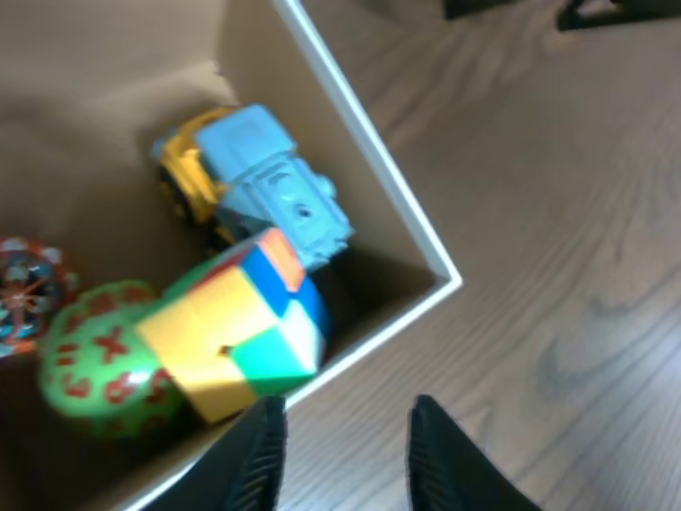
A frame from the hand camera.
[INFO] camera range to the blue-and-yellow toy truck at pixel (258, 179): 204 mm
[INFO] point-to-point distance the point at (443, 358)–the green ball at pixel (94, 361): 208 mm
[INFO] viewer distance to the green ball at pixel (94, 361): 169 mm
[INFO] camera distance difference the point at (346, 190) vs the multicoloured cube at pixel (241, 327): 66 mm
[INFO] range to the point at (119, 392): 170 mm
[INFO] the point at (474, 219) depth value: 338 mm
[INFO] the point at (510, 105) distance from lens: 381 mm
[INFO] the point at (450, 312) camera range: 311 mm
